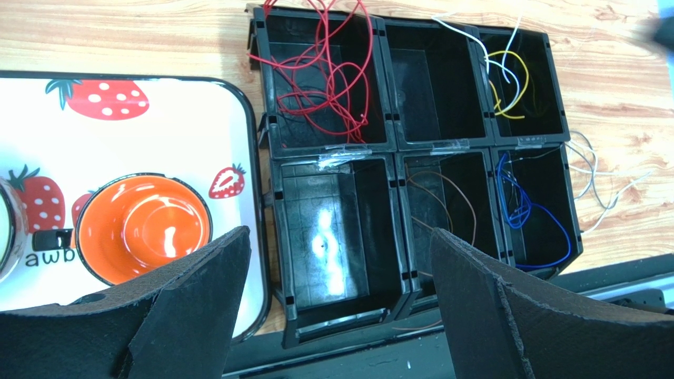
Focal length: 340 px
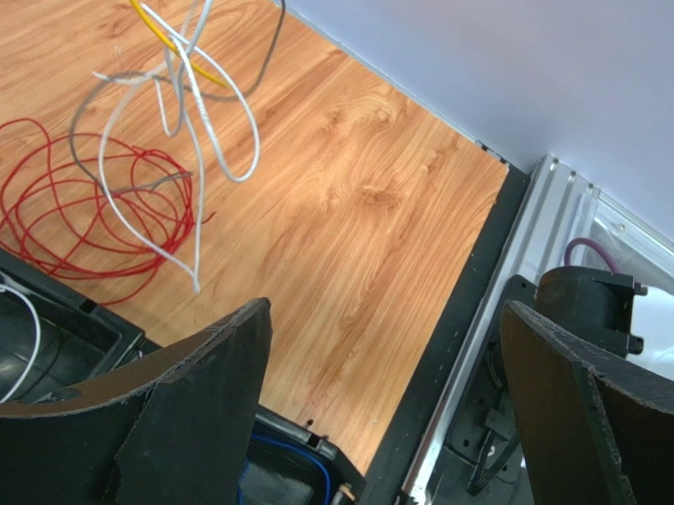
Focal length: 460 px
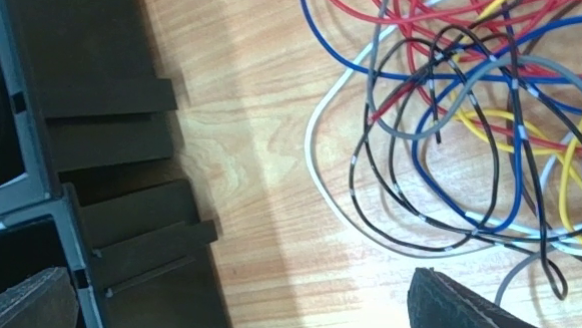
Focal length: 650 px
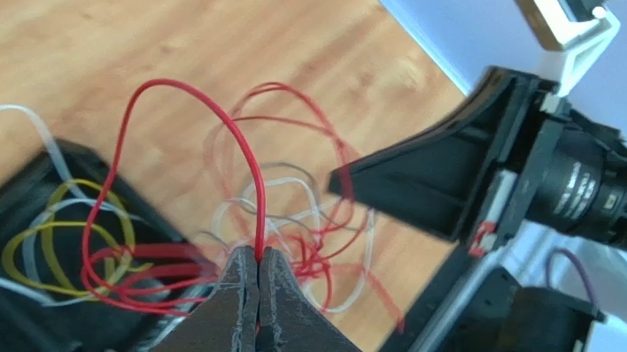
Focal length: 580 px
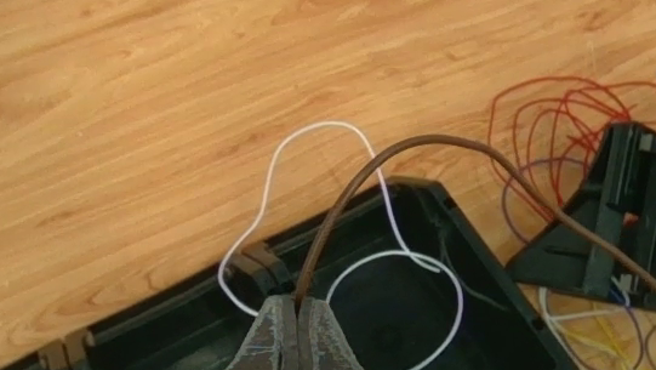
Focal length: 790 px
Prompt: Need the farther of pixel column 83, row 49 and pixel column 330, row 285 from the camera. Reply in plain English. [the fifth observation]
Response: Between pixel column 330, row 285 and pixel column 83, row 49, the one that lies farther from the camera is pixel column 83, row 49.

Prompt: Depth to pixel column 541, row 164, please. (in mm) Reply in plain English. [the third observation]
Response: As far as I can tell, pixel column 541, row 164 is 214 mm from the camera.

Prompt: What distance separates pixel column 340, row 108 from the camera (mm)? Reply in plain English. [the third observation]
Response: As far as I can tell, pixel column 340, row 108 is 249 mm from the camera.

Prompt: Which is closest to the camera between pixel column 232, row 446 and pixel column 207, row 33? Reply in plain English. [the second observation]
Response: Depth-wise, of pixel column 232, row 446 and pixel column 207, row 33, the nearer is pixel column 232, row 446.

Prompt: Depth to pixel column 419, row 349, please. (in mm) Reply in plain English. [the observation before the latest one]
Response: The camera is separated from pixel column 419, row 349 by 608 mm.

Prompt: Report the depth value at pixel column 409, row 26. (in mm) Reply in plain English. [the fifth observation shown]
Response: The camera is separated from pixel column 409, row 26 by 651 mm.

